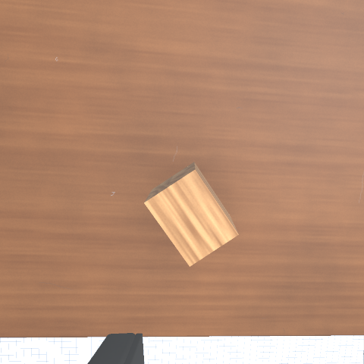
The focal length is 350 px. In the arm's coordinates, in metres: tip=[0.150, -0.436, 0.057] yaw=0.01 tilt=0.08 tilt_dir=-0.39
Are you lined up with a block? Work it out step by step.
Block: at (191, 214)
Where the gripper would land: (218, 226)
Gap right in the picture ≈ -0.018 m
Gap up in the picture ≈ 0.020 m
Picture right, in the arm's axes = (cos(yaw), sin(yaw)) = (cos(0.01), sin(0.01)) = (1.000, 0.010)
Picture up, in the arm's axes = (-sin(yaw), cos(yaw)) = (-0.010, 1.000)
Move = gap right * picture right + gap up * picture up = -0.018 * (1.000, 0.010) + 0.020 * (-0.010, 1.000) = (-0.018, 0.020) m
Goal = tip + move = (0.150, -0.436) + (-0.018, 0.020) = (0.132, -0.416) m
Length of the move = sqrt((-0.018)^2 + 0.020^2) = 0.027 m
Lined up (within 0.02 m)? 0.027 >= 0.02, so no
